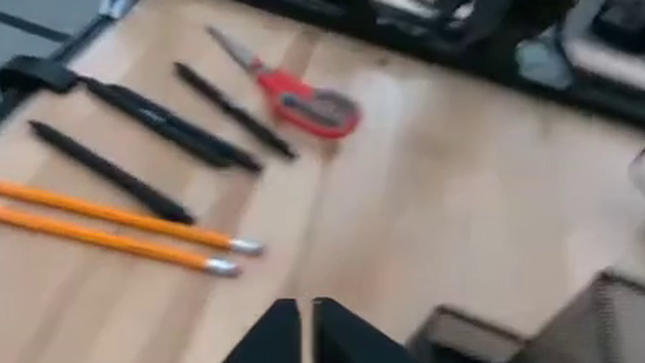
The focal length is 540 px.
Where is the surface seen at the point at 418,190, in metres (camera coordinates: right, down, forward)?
(0.072, 0.008, 0.430)

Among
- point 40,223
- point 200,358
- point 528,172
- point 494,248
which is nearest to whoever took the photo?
point 200,358

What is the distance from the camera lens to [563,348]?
26.4cm

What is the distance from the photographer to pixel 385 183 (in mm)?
424

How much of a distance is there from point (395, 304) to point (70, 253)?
200 millimetres

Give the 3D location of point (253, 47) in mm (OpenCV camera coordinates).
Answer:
(-68, -128, 520)

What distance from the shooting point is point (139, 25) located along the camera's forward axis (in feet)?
1.62

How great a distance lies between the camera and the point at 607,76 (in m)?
0.63

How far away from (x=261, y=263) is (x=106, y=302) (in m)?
0.10

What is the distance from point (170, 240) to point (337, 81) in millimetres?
255

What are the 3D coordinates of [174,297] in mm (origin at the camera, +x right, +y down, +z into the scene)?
(-85, 66, 293)

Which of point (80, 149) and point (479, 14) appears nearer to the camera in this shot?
point (479, 14)

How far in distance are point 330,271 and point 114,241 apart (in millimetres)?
136

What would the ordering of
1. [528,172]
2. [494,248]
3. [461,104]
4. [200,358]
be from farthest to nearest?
[461,104] > [528,172] > [494,248] > [200,358]

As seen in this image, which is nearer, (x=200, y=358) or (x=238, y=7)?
(x=200, y=358)

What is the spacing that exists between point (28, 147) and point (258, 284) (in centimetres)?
18.3

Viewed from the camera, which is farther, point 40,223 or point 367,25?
point 367,25

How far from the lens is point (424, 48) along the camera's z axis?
0.58m

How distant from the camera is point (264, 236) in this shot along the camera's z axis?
0.35 meters

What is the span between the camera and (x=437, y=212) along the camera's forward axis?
0.42m

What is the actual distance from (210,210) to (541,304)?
23.2 centimetres

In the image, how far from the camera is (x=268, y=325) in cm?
8.8

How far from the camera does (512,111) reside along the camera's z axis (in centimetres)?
56.4
